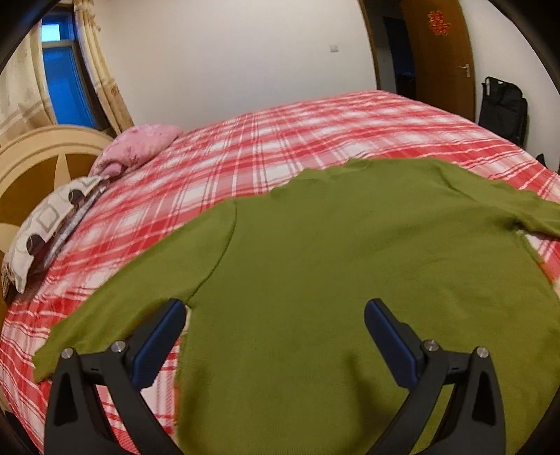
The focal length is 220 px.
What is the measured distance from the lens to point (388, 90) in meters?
2.698

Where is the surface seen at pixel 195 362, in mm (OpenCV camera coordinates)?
(-61, 96, 140)

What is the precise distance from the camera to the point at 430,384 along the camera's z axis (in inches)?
1.72

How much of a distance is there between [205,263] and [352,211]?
0.174 metres

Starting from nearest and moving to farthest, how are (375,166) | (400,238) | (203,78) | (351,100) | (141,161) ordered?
(400,238), (375,166), (141,161), (351,100), (203,78)

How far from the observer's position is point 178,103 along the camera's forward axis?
139.2 centimetres

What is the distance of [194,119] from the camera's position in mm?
1522

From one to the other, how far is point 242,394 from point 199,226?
8.52 inches

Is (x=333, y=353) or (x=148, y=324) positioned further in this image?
(x=333, y=353)

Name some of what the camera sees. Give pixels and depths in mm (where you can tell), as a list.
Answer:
- headboard (32, 168)
- bed (266, 147): 483 mm
- sweater (350, 280): 168 mm

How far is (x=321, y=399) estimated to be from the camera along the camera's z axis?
106mm

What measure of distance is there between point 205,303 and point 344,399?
0.138 m

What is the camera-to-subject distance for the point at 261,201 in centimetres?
29.9

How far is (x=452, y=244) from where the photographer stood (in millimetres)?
157

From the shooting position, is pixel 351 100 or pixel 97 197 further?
pixel 351 100

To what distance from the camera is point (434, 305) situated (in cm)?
12.6

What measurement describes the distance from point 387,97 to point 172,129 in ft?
3.959

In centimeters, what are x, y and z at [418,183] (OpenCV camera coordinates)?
(20.0, -7.6, 23.9)
